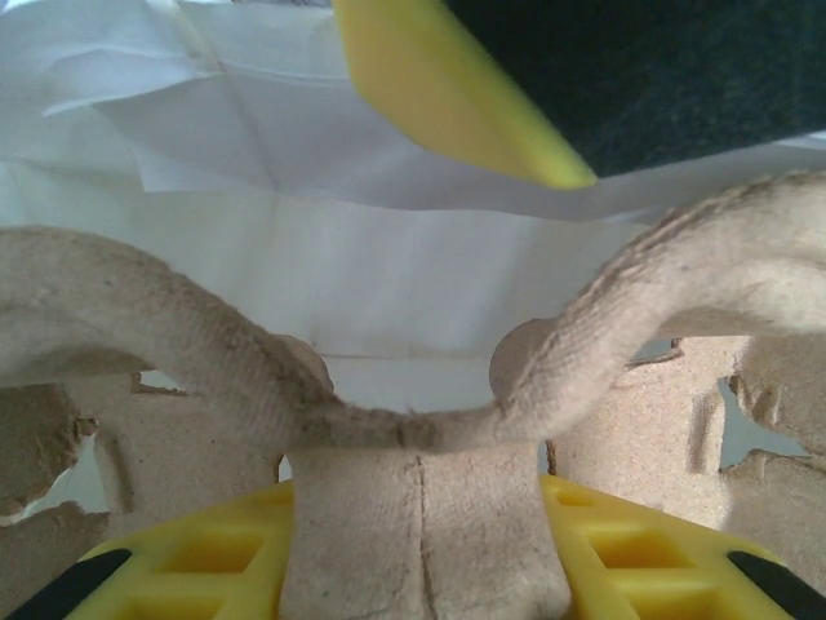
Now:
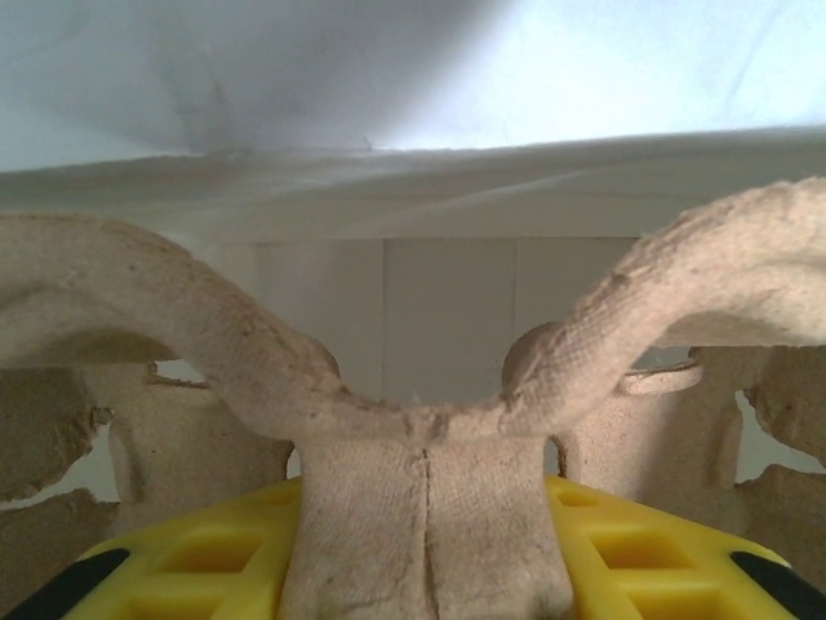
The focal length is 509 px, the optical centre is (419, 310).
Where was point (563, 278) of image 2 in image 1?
hidden
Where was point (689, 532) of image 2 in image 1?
on the gripper
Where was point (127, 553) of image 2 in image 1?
on the gripper
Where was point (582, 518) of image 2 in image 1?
on the gripper
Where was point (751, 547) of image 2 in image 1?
on the gripper
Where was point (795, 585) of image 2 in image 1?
on the gripper
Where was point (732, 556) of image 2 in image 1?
on the gripper
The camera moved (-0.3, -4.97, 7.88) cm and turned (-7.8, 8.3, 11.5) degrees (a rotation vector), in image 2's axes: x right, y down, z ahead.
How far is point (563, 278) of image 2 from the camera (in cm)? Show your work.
Same point in image 1: hidden, so can't triangulate
Estimated depth ~ 27.0 cm
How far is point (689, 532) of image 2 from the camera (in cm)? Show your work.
Same point in image 1: it moves with the camera, so can't triangulate
Estimated depth ~ 6.7 cm
